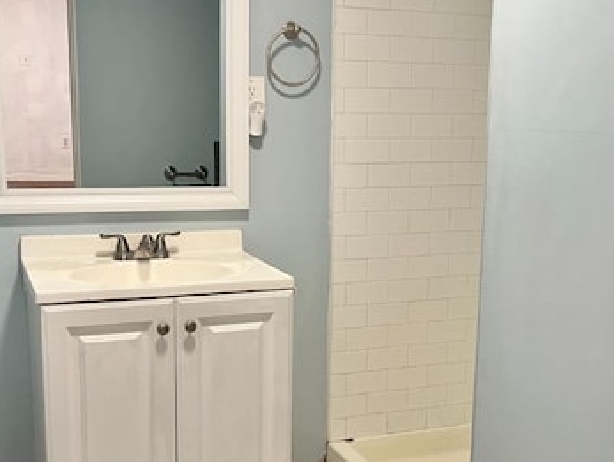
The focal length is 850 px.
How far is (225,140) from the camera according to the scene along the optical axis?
2763 mm

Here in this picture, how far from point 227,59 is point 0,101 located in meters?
0.68

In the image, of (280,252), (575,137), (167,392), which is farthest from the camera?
(280,252)

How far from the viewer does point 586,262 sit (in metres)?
1.66

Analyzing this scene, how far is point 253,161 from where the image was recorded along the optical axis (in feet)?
9.22

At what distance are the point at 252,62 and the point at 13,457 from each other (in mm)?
1434

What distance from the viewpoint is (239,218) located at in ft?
9.23

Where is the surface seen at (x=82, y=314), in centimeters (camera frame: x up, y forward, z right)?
(-21, 215, -56)

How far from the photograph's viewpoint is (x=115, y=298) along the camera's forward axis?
217 centimetres

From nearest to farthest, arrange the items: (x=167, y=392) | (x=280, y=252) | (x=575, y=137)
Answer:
(x=575, y=137) → (x=167, y=392) → (x=280, y=252)

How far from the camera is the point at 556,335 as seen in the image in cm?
174

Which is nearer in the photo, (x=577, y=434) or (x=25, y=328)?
(x=577, y=434)

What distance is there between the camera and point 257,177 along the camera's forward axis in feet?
9.25

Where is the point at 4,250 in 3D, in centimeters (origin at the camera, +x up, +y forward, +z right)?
(-6, 256, -89)

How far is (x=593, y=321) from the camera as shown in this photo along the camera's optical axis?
1643 mm

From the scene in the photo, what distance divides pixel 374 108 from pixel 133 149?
82 centimetres

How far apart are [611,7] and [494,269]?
2.07 feet

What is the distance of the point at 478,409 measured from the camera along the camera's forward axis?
2.02 m

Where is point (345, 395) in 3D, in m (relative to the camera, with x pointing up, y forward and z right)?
(-0.59, 3.03, 0.14)

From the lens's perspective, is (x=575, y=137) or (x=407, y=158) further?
(x=407, y=158)

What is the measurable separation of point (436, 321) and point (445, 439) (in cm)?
44

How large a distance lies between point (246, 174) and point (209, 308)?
0.65 metres

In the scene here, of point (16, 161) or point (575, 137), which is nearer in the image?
point (575, 137)
